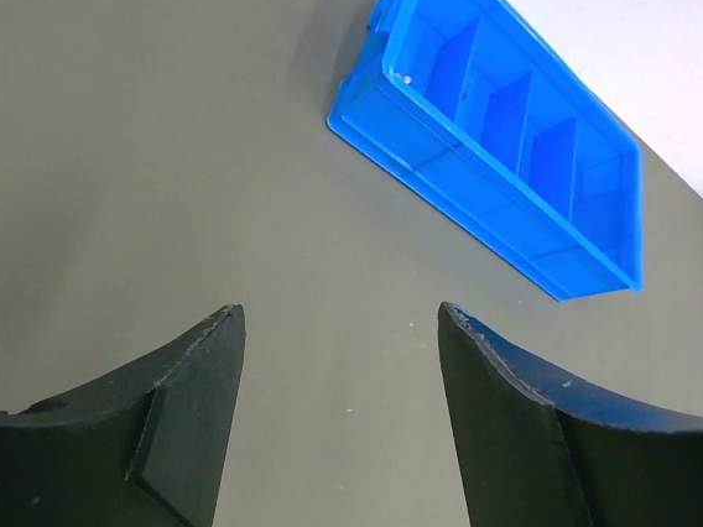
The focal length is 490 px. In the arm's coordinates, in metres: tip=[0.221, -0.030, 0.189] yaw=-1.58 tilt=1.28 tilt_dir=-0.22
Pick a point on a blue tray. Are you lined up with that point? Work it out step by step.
Blue tray: pixel (456, 97)
Spot straight below the gripper: (174, 367)
Gap right in the image ~ 0.197 m
Gap up in the image ~ 0.238 m
Image right, in the arm's axes = (cos(yaw), sin(yaw)) = (cos(-1.58), sin(-1.58)) = (-0.009, -1.000)
Image up, in the arm's axes = (-sin(yaw), cos(yaw)) = (1.000, -0.009)
Move = gap right * image right + gap up * image up = 0.197 * (-0.009, -1.000) + 0.238 * (1.000, -0.009) = (0.236, -0.199) m
New position = tip + move = (0.221, -0.030) + (0.236, -0.199) = (0.457, -0.229) m
Distance to move = sqrt(0.236**2 + (-0.199)**2) = 0.309 m
Lined up (within 0.02 m)? 0.309 >= 0.02, so no
